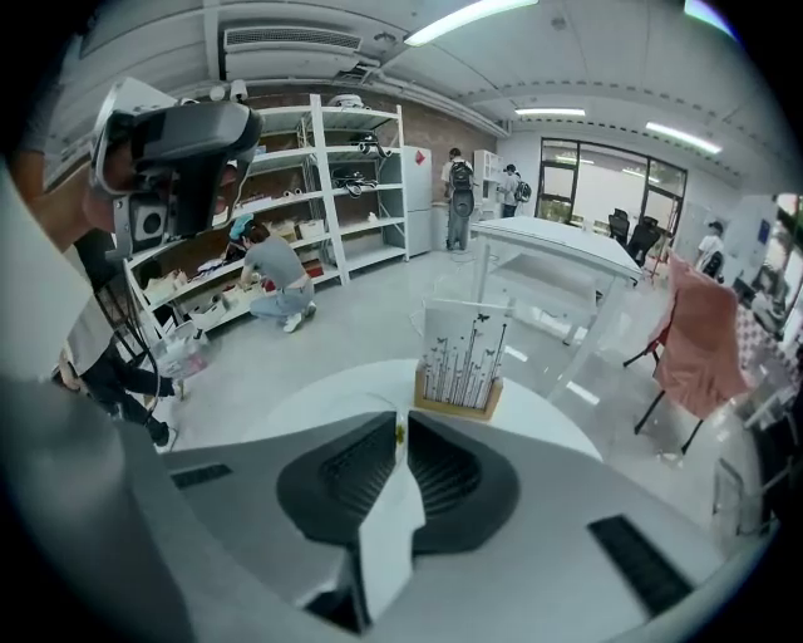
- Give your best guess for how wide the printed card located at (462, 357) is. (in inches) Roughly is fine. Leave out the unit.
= 3
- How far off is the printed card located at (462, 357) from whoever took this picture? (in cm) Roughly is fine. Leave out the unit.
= 20
